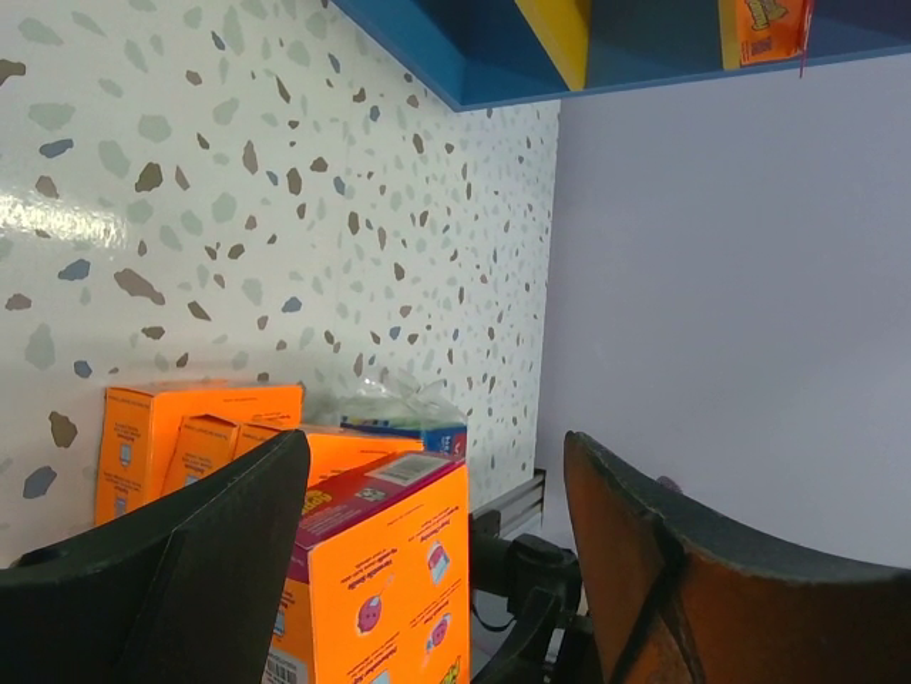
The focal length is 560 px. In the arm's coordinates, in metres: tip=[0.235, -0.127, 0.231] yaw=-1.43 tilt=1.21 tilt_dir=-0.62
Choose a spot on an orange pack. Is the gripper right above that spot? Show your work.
Orange pack: at (375, 597)
Going straight down, the gripper lands at: (16, 374)
Error right in the picture ≈ 0.048 m
Error up in the picture ≈ -0.086 m
Picture right, in the arm's axes = (cos(yaw), sin(yaw)) = (cos(-1.43), sin(-1.43)) = (0.140, -0.990)
Picture up, in the arm's axes = (-sin(yaw), cos(yaw)) = (0.990, 0.140)
Move = error right × picture right + error up × picture up = 0.048 × (0.140, -0.990) + (-0.086) × (0.990, 0.140) = (-0.078, -0.060) m
Target = tip + move = (0.235, -0.127) + (-0.078, -0.060) = (0.157, -0.187) m
Distance to move = √((-0.078)² + (-0.060)²) = 0.098 m
Lined up (within 0.02 m)? 0.098 ≥ 0.02, so no
